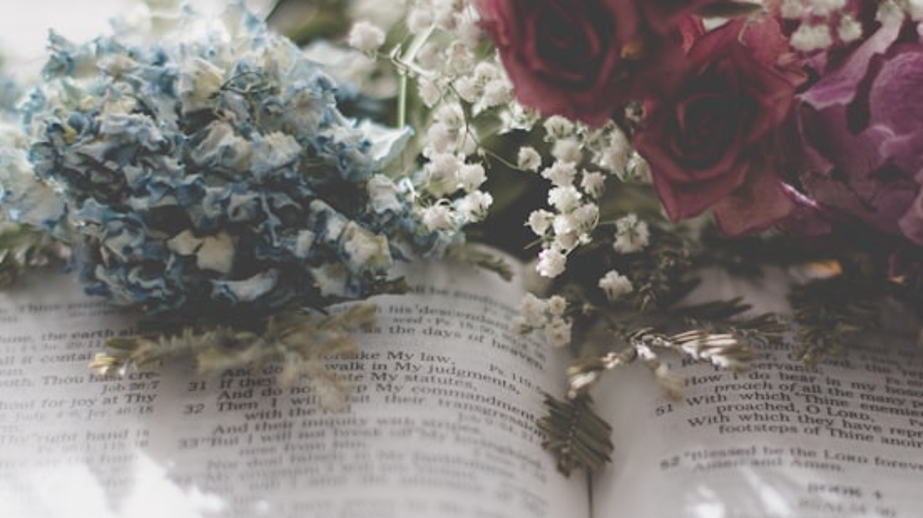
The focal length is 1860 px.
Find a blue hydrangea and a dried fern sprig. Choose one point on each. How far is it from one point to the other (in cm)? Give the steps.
Blue hydrangea: at (199, 171), depth ≈ 35.1 cm
Dried fern sprig: at (251, 350), depth ≈ 35.2 cm
Offset in the image plane ≈ 3.5 cm
Depth offset = 35.2 − 35.1 = 0.1 cm
Straight-line distance = √(offset in the image plane² + depth offset²) = √(3.5² + 0.1²) = 3.5 cm
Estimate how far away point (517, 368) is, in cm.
36.8
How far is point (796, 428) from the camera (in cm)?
35.9
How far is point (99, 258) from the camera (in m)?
0.364
